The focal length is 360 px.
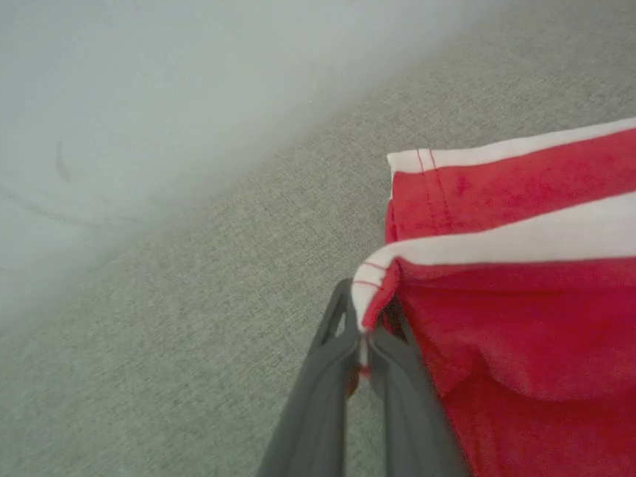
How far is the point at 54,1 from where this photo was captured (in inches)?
7.71

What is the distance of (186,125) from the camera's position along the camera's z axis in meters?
0.279

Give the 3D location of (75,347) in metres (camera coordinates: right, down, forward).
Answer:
(-0.118, 0.053, 0.192)

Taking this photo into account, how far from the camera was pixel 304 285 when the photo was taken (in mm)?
161

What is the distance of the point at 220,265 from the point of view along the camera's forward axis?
0.186 metres

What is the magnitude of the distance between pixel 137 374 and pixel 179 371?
0.022 metres

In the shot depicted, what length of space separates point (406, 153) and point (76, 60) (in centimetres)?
19.5

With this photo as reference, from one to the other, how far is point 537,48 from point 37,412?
0.319 metres

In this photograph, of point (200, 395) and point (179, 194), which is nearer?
point (200, 395)

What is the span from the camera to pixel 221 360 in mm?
156

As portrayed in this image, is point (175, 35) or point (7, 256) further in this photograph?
point (7, 256)

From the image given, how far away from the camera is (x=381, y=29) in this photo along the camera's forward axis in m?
0.276

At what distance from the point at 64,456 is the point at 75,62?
20.3cm

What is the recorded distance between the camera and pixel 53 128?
24.6 cm

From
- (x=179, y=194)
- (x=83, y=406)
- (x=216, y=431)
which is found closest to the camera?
(x=216, y=431)

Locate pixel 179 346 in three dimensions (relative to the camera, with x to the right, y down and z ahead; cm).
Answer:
(-6.0, 4.8, 16.8)

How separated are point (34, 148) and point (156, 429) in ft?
0.665

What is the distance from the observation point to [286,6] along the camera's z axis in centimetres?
23.9

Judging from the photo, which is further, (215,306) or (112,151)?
(112,151)

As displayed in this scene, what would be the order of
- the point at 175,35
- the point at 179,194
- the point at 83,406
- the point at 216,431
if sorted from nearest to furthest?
1. the point at 216,431
2. the point at 83,406
3. the point at 175,35
4. the point at 179,194

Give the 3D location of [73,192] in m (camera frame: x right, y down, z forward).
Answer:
(-0.176, -0.033, 0.285)

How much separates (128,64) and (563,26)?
265 mm

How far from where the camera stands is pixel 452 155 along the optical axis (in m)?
0.163
